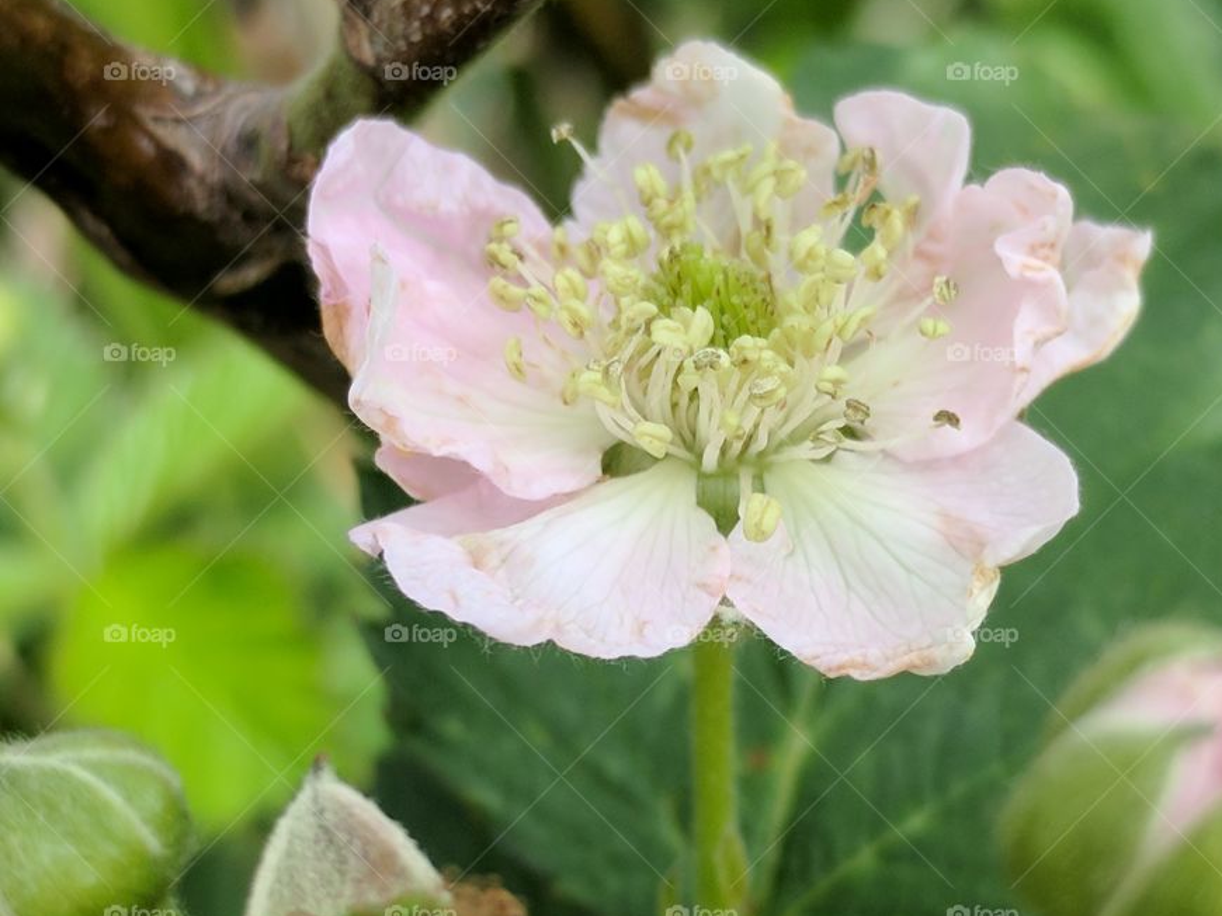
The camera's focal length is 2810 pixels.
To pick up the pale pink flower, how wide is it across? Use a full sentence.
The breadth of the pale pink flower is about 2.6 cm.

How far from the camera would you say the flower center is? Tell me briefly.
The depth of the flower center is 9.9 cm.

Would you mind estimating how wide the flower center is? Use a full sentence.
The width across the flower center works out to 1.3 cm.

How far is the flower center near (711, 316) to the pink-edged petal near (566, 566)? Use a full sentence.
Measured point to point, the flower center near (711, 316) and the pink-edged petal near (566, 566) are 1.3 cm apart.

